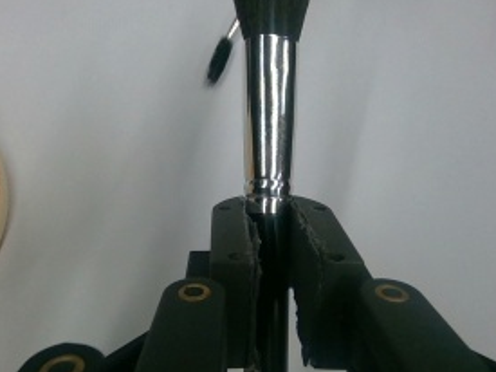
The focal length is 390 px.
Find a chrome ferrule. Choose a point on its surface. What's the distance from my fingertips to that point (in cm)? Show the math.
Where the fingertips would meet: pixel (267, 232), depth: about 11.4 cm
Chrome ferrule: pixel (269, 49), depth: about 9.4 cm
Forward = object depth - fingertip depth = 9.4 - 11.4 = -2.0 cm
Right of the fingertips: about -0.1 cm
Down from the fingertips: about -4.5 cm
Distance = sqrt(forward^2 + right^2 + down^2) = sqrt((-2.0)^2 + (-0.1)^2 + (-4.5)^2) = 4.9 cm
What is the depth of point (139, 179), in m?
0.185
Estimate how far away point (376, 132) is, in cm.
19.2
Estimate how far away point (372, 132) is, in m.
0.192
